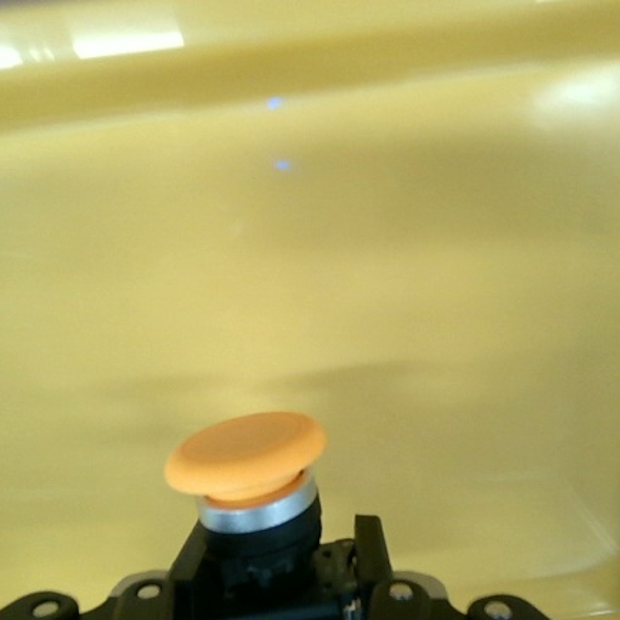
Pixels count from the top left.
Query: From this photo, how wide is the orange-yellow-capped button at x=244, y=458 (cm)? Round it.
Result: 4 cm
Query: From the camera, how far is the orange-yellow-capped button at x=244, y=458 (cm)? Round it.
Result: 14 cm
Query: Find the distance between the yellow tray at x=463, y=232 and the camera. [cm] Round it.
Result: 18 cm
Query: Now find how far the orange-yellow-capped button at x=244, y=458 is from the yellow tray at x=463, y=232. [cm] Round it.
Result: 10 cm
